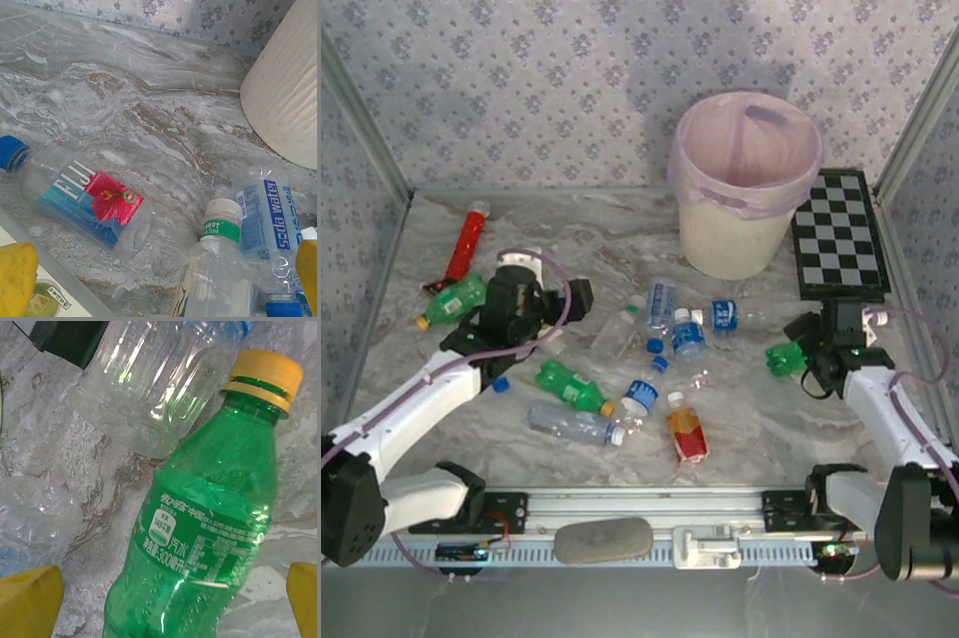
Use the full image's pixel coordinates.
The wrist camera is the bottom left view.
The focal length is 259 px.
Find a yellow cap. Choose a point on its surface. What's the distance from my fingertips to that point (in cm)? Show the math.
Where the fingertips would meet: at (175, 577), depth ≈ 9.3 cm
Yellow cap: at (267, 373), depth ≈ 10.1 cm
Forward = object depth − fingertip depth = 10.1 − 9.3 = 0.8 cm
Right of the fingertips ≈ 3.7 cm
Down from the fingertips ≈ -7.7 cm
Straight-line distance = √(forward² + right² + down²) = √(0.8² + 3.7² + (-7.7)²) = 8.6 cm
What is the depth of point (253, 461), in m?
0.103
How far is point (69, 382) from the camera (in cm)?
20.4
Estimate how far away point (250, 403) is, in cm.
10.6
